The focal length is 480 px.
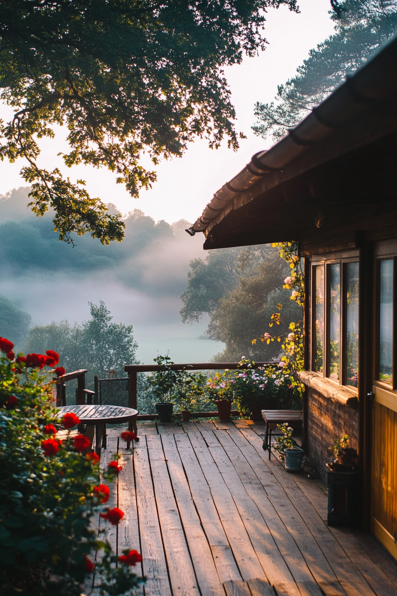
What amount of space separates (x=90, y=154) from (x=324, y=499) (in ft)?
25.6

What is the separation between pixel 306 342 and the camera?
4949 mm

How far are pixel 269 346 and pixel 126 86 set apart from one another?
14.9 m

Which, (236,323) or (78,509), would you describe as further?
(236,323)

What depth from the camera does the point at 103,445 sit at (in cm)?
558

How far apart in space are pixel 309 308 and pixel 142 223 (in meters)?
34.1

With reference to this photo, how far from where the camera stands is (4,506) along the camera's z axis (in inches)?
62.2

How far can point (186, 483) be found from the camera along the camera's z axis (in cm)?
440

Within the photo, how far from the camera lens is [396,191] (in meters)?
2.34

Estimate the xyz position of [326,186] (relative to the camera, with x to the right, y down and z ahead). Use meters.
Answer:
(0.56, -0.49, 2.11)

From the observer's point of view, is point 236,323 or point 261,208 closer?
point 261,208

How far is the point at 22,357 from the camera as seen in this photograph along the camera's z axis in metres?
2.44

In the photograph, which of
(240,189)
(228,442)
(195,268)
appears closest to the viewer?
(240,189)

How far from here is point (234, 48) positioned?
919cm

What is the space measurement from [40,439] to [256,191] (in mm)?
1494

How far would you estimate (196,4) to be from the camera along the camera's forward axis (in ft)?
29.4

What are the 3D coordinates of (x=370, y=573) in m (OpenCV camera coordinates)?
(1.00, 1.60, 2.80)

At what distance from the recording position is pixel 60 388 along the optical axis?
599cm

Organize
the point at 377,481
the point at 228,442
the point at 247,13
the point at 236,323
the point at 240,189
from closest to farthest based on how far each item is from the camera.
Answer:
the point at 240,189 < the point at 377,481 < the point at 228,442 < the point at 247,13 < the point at 236,323

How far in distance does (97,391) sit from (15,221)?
32.4m

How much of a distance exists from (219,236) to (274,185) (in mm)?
2207

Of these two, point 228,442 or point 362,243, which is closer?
point 362,243

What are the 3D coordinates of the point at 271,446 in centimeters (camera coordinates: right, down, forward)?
(83, 168, 546)
